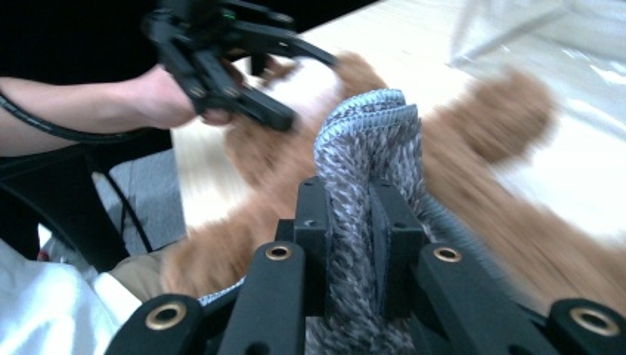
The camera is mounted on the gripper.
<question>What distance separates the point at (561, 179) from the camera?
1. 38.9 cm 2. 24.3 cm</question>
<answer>2</answer>
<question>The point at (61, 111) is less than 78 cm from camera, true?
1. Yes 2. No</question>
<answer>1</answer>
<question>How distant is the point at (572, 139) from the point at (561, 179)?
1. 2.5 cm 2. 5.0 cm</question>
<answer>2</answer>
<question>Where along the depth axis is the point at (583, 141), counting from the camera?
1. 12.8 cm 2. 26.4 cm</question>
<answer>2</answer>
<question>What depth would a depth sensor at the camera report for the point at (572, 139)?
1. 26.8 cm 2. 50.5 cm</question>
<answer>1</answer>
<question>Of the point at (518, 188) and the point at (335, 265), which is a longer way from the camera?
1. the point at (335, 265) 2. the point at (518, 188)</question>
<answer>2</answer>
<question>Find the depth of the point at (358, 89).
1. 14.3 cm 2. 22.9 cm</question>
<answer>2</answer>
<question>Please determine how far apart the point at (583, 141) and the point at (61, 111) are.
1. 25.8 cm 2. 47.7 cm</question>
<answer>2</answer>
